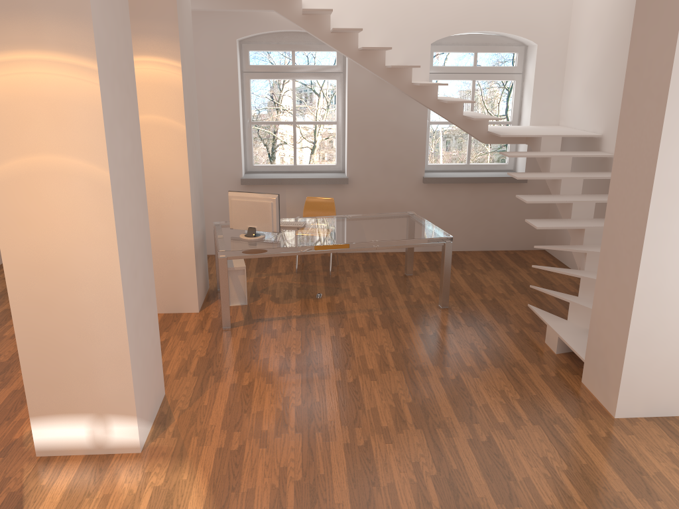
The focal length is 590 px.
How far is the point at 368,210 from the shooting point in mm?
7560

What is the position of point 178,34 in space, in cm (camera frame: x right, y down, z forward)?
(-137, -188, 502)

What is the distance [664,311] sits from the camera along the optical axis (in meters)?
3.83

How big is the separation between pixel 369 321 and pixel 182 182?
2.17 m

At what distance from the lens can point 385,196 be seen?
7523mm

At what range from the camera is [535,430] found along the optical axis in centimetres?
391

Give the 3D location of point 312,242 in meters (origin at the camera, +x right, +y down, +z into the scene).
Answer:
(-0.25, -0.11, 5.46)

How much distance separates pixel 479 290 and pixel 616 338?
95.2 inches

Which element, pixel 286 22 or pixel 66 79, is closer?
pixel 66 79

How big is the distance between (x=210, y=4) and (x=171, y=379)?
12.8 ft

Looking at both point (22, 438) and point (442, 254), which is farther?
point (442, 254)

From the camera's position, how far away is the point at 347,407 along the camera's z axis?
13.7 ft

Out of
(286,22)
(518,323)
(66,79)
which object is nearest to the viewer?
(66,79)

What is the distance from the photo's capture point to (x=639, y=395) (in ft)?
13.1

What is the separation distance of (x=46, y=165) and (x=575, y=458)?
11.5 ft

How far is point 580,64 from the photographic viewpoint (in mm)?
6809

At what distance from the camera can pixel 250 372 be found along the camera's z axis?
4.64 m

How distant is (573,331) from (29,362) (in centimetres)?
409

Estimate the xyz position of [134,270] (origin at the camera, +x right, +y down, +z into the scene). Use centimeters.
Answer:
(-125, 10, 359)

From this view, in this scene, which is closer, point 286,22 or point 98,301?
point 98,301

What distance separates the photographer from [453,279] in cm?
674

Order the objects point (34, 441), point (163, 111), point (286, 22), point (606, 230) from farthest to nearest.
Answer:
point (286, 22)
point (163, 111)
point (606, 230)
point (34, 441)

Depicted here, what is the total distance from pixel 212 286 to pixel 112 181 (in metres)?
3.38
